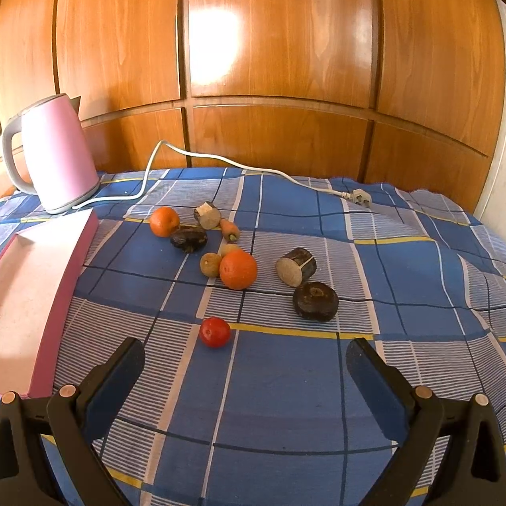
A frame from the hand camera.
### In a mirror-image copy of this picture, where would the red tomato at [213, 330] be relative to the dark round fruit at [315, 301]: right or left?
Right.

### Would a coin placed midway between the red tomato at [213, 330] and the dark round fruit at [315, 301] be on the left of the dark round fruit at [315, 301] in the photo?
Yes.

